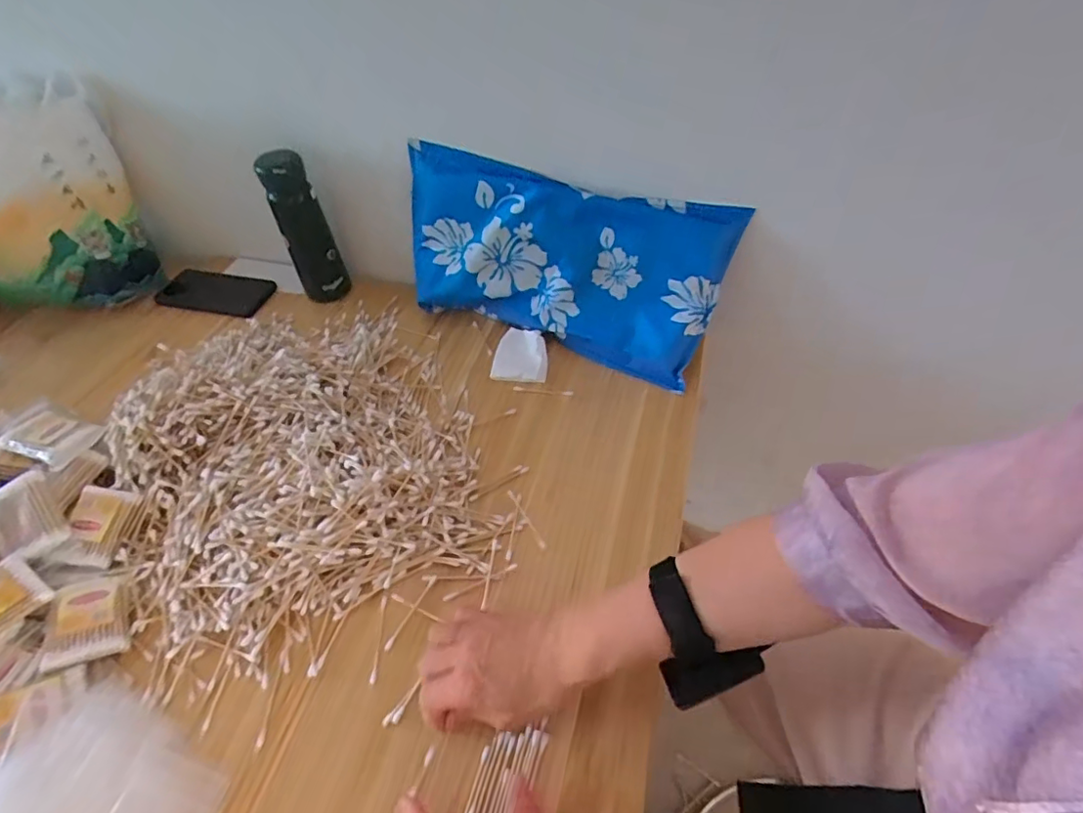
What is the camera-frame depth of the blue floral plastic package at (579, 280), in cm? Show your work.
Opposite edges: (412, 235), (719, 298)
True span across the view ~ 36.8 cm
Span in the image = sqrt((719 - 412)**2 + (298 - 235)**2) = 313 px
Focal length ~ 550 px
Distance = focal length * true span / span in the image = 550 * 36.8 / 313 = 64.7 cm
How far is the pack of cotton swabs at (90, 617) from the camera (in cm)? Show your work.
Opposite edges: (126, 574), (39, 673)
True span across the view ~ 11.0 cm
Span in the image = sqrt((126 - 39)**2 + (673 - 574)**2) = 132 px
Distance = focal length * true span / span in the image = 550 * 11.0 / 132 = 45.8 cm
